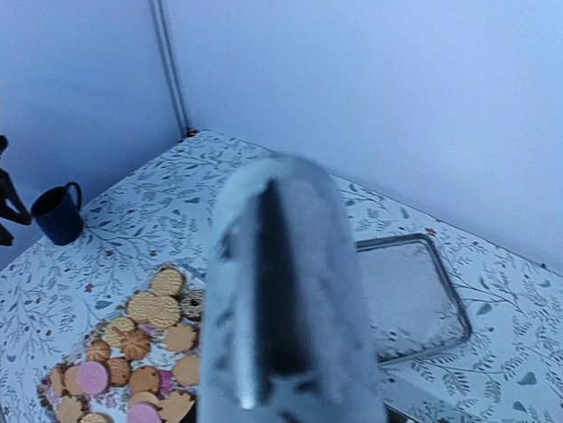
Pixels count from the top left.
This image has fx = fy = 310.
Depth-wise, which is further back, point (272, 45) or point (138, 304)? Answer in a sentence. Seen from the camera, of point (272, 45) and point (138, 304) the further one is point (272, 45).
How much farther away does point (203, 7) sit than point (426, 411)? Answer in a sentence. The additional distance from the camera to point (203, 7), beyond point (426, 411), is 266 millimetres.
is the camera less than 1000 millimetres away from point (74, 100)
True or false? true
How far away does point (546, 161) sit from the point where this was shot? Answer in a sentence. As far as I can tell, point (546, 161) is 306 millimetres from the camera.
dist point (74, 100) to point (203, 7)? Tell me briefly. The estimated distance from point (203, 7) to point (74, 100) is 341 millimetres.
How far apart are point (272, 45) and point (138, 304) in real space, point to point? Answer in a sentence. In the real scene, point (272, 45) and point (138, 304) are separated by 479 millimetres, point to point.
Depth reading at point (28, 179)? Answer in a sentence. Seen from the camera, point (28, 179) lies at a depth of 498 millimetres.
